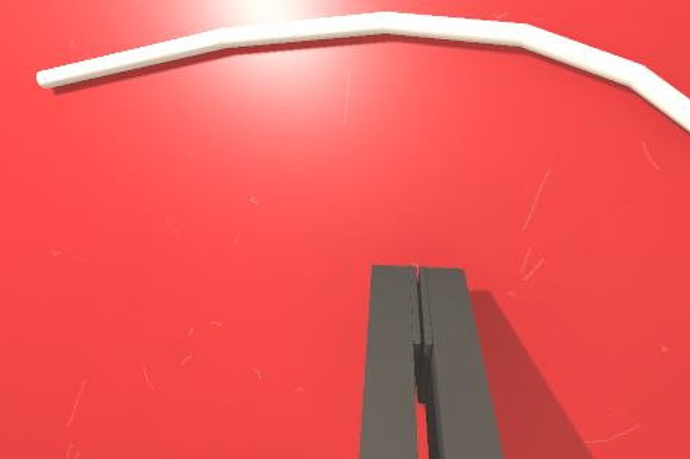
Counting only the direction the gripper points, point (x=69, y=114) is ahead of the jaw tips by 0.055 m.
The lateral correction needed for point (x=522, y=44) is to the right.
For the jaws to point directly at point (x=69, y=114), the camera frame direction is up.
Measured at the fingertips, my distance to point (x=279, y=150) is 0.061 m.
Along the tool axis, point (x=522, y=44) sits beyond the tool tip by 0.035 m.
